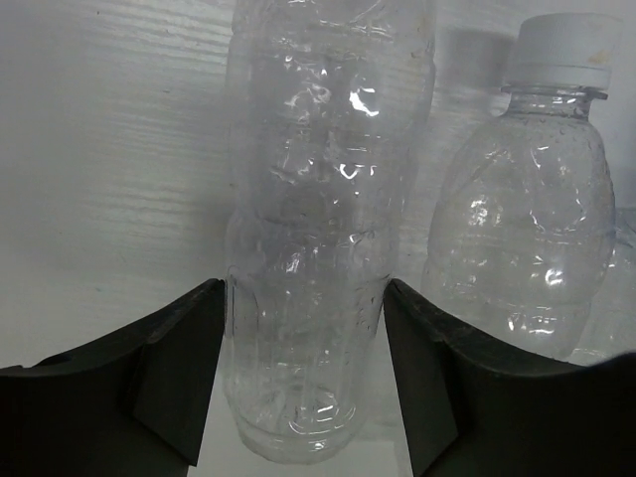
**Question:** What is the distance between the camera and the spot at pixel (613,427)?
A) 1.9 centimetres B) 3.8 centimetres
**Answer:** B

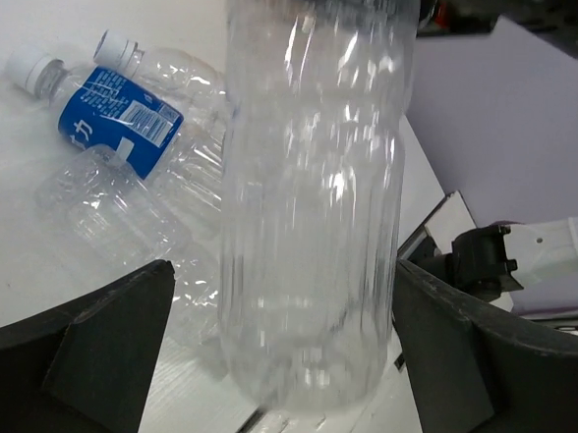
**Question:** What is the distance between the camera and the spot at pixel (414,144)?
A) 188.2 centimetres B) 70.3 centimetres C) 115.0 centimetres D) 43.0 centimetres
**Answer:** B

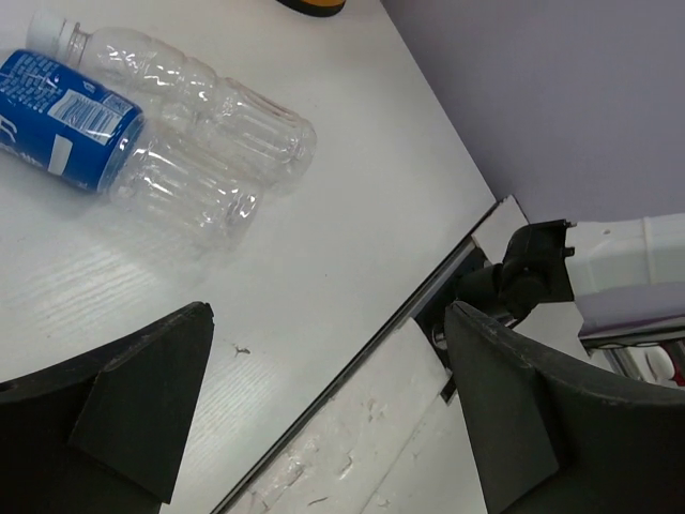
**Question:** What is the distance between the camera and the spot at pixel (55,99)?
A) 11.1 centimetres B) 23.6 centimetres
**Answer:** B

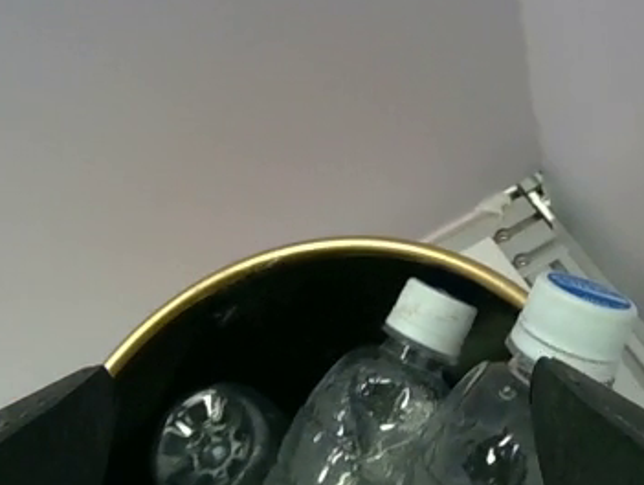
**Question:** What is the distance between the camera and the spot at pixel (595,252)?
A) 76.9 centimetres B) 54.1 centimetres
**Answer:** B

